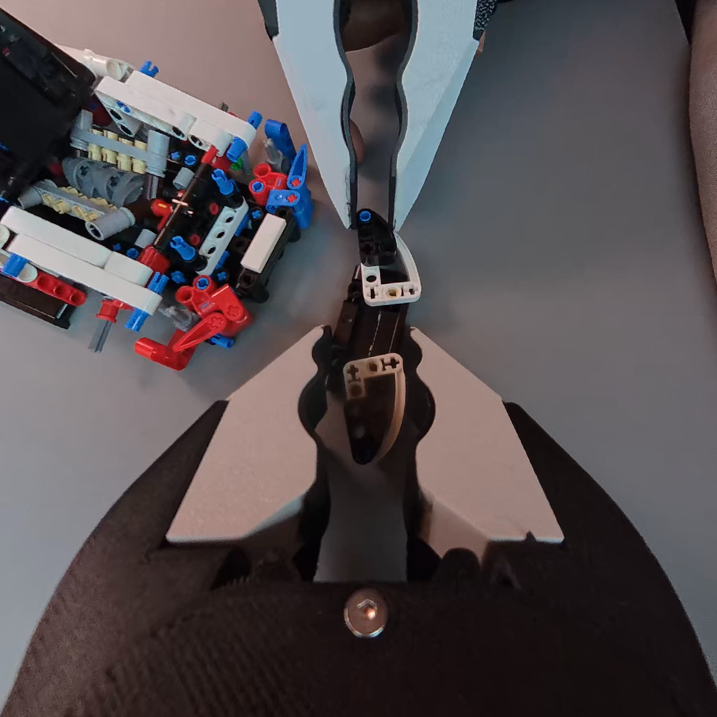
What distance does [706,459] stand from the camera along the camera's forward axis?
0.130 meters

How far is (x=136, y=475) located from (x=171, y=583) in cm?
11.6

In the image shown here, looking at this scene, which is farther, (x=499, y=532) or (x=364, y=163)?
(x=364, y=163)

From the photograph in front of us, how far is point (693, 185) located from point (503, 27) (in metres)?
0.130

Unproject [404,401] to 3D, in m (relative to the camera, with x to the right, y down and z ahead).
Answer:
(0.018, 0.017, 0.138)

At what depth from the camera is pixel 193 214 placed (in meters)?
0.149

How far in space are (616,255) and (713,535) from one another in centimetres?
11.3

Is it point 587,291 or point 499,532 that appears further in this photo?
point 587,291

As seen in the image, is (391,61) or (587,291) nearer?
(587,291)

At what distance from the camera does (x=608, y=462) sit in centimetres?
13.4

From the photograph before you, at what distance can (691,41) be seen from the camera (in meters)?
0.179

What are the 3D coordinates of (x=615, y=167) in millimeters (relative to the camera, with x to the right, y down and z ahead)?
(120, -89, 167)

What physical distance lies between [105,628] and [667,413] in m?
0.178

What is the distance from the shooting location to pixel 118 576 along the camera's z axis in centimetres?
5.8

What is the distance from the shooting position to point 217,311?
14.8 centimetres

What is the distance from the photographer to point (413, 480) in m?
0.073

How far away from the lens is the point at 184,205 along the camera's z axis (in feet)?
0.474

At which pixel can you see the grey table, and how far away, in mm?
(544, 236), 162 mm
